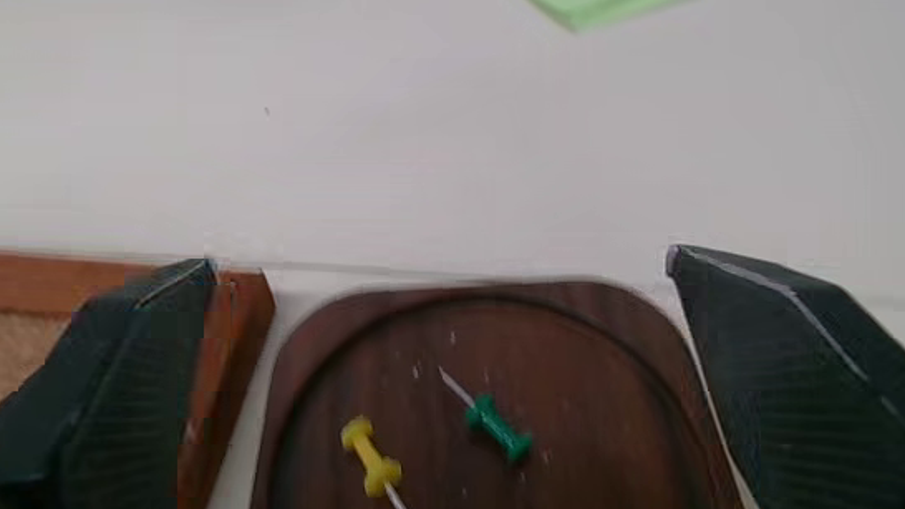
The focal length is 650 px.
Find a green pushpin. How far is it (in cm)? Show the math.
Location: (483, 413)
Edge pixels: (440, 371), (523, 454)
Size in the image = √((523 - 440)² + (454 - 371)²) = 117 px
Real size ≈ 2.5 cm
Depth = focal length × real size / size in the image = 650 × 2.5 / 117 = 13.9 cm
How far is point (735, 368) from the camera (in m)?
0.08
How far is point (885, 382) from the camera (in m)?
0.06
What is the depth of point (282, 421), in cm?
13.8
